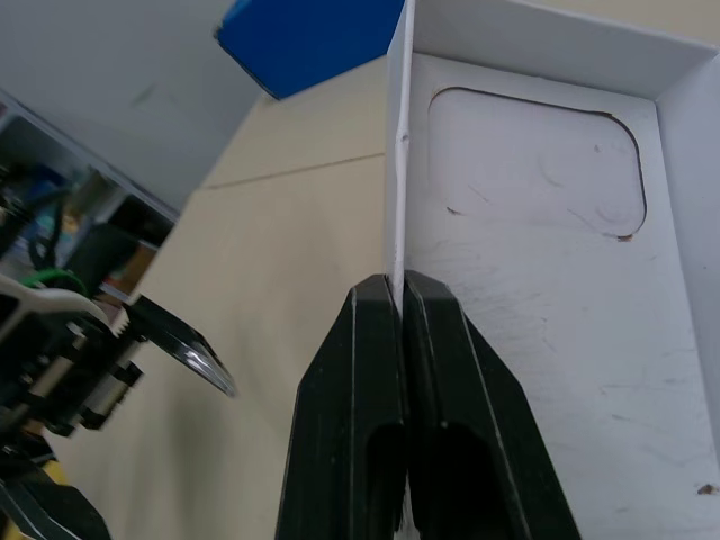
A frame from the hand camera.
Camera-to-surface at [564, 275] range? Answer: 4.7in
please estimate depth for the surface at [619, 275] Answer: 4.8in
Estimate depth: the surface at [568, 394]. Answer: 4.2in
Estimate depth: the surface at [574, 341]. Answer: 4.4in
